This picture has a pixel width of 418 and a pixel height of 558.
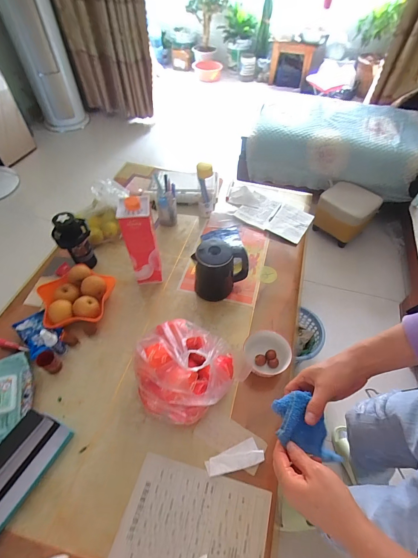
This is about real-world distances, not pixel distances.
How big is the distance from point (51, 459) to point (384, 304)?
1668mm

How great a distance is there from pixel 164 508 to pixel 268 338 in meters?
0.471

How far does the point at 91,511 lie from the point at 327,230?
5.831 ft

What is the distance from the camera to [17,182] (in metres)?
2.276

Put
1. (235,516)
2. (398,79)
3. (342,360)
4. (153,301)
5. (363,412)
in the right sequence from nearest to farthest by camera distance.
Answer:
(342,360), (235,516), (363,412), (153,301), (398,79)

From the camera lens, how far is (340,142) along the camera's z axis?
1766 mm

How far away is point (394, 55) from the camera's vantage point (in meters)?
1.985

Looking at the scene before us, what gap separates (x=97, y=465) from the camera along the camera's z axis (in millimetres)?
626

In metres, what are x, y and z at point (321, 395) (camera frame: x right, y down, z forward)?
(0.154, 0.159, 0.371)

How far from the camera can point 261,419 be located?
2.423 ft

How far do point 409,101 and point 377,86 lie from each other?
251mm

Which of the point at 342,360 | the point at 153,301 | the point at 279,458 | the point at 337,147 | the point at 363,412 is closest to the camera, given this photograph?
the point at 279,458

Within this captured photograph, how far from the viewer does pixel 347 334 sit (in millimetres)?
1513

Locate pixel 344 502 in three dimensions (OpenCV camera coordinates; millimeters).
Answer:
(144, 237, 280)

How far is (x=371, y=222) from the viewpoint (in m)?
1.822

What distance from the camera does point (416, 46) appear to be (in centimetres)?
198.2

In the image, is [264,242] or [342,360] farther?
[264,242]

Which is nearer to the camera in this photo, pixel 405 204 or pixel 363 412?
pixel 363 412

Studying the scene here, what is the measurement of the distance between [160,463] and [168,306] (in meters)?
0.440

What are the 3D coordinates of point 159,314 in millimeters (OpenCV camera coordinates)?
(-154, 116, 895)

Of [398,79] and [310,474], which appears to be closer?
[310,474]

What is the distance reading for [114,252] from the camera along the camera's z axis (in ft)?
3.555

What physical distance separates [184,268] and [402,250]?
1.554 meters
